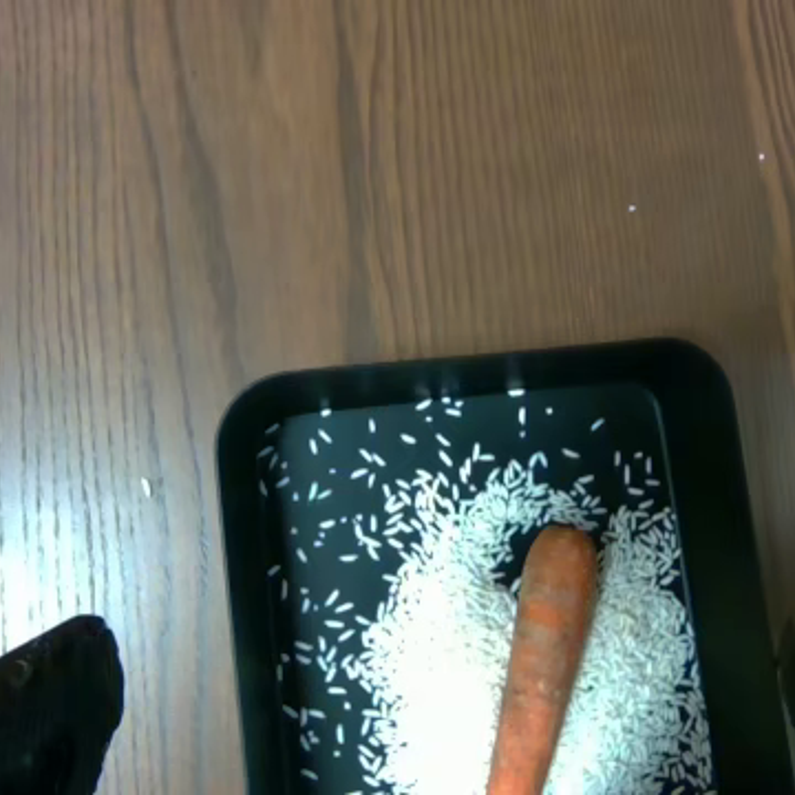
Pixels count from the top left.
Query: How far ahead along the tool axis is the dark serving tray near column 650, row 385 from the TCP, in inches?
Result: 7.9 inches ahead.
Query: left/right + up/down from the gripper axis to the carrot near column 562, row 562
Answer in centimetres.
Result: In the gripper frame, pointing the fingers straight at the carrot near column 562, row 562 calls for a shift of 4.3 centimetres right and 9.8 centimetres down.
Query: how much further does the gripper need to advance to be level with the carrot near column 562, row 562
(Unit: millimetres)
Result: Around 140 millimetres to go.
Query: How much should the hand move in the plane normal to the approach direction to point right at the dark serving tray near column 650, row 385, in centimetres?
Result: To line the gripper up with the dark serving tray near column 650, row 385 in its own frame, it should move 8.5 centimetres right and 5.4 centimetres down.
